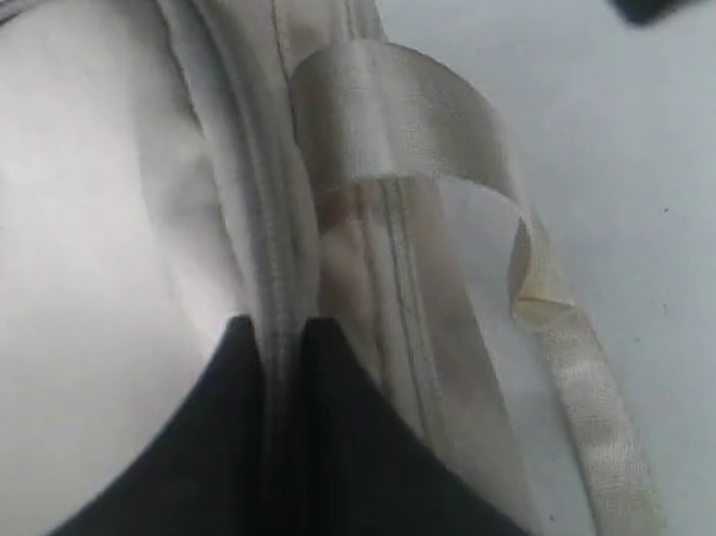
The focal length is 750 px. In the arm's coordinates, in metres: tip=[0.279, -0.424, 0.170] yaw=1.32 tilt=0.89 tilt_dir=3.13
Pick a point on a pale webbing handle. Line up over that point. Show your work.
Pale webbing handle: at (400, 115)
Going straight down, the gripper lands at: (406, 483)
Error right in the picture ~ 0.021 m
Error up in the picture ~ 0.050 m
Picture right, in the arm's axes = (cos(yaw), sin(yaw)) = (cos(1.32), sin(1.32)) = (0.248, 0.969)
Picture up, in the arm's axes = (-sin(yaw), cos(yaw)) = (-0.969, 0.248)
Move = error right * picture right + error up * picture up = 0.021 * (0.248, 0.969) + 0.050 * (-0.969, 0.248) = (-0.043, 0.033) m
Target = tip + move = (0.279, -0.424) + (-0.043, 0.033) = (0.236, -0.391) m
Length of the move = sqrt((-0.043)**2 + 0.033**2) = 0.054 m
Lined up before moving (within 0.02 m)? 0.054 >= 0.02, so no
